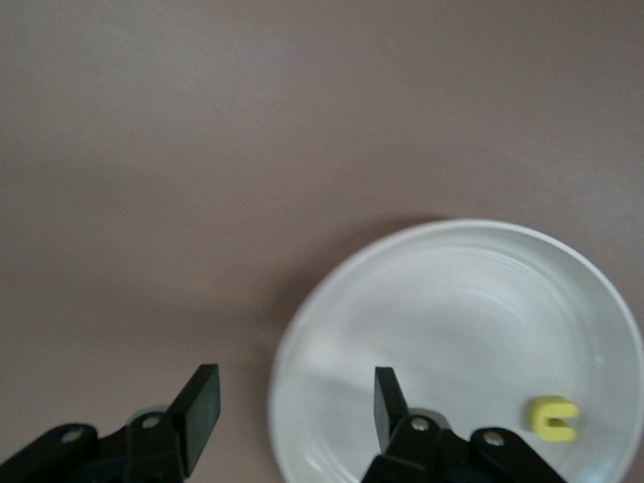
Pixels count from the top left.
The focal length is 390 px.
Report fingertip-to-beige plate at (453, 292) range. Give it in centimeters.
10.2
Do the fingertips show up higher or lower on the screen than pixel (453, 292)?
lower
